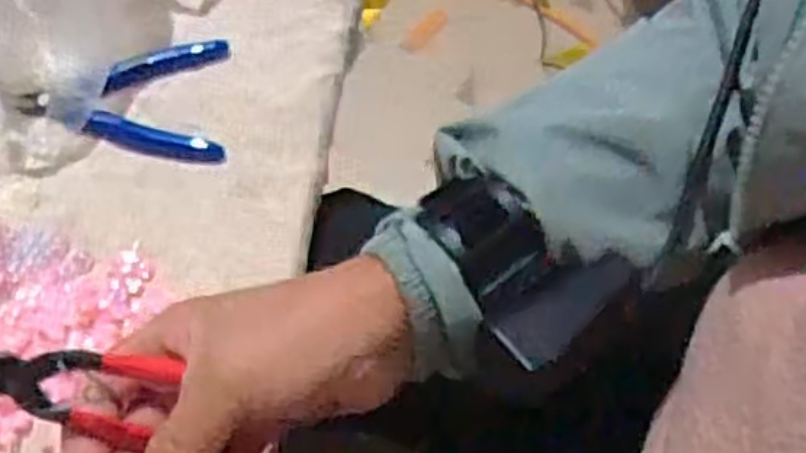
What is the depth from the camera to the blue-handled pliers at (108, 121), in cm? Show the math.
Edge pixels: (15, 105), (229, 44)
Actual size parallel to the image plane ≈ 12.9 cm
Apparent size = sqrt((229 - 15)^2 + (105 - 44)^2) = 223 px
Focal length ≈ 930 px
Distance = focal length * actual size / apparent size = 930 * 12.9 / 223 = 53.8 cm
